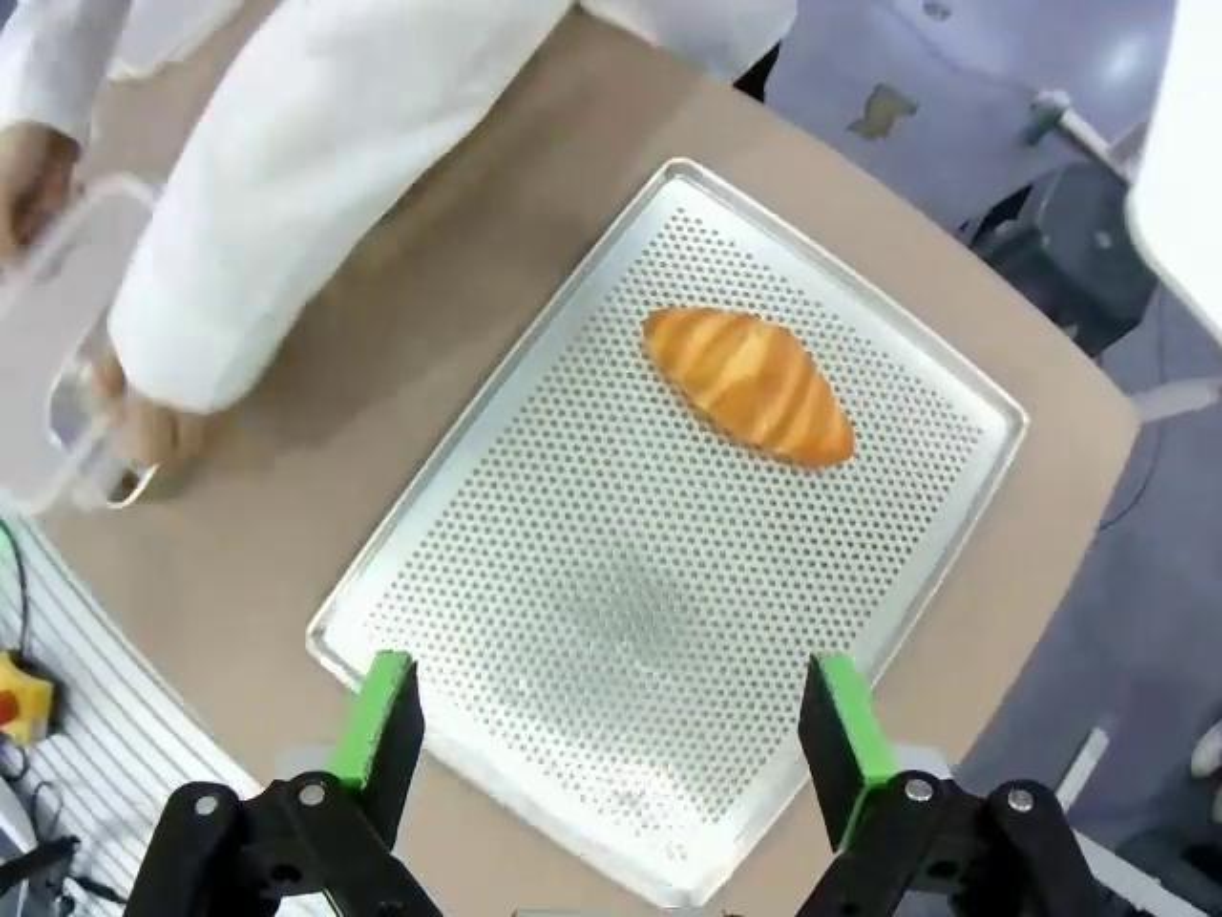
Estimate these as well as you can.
**Question:** From this photo, how wide is the bread (mm)? No need to be exact.
**Answer:** 73

**Question:** distance between the perforated tray located at (631, 612) and the bread located at (745, 383) (mm)? No need to be exact.
**Answer:** 153

**Question:** Work out how far the perforated tray is from the camera's viewpoint. I need it in mm. No need to be exact.
**Answer:** 415

**Question:** I'd like the real length of the bread, please. I need it in mm. No need to be exact.
**Answer:** 133

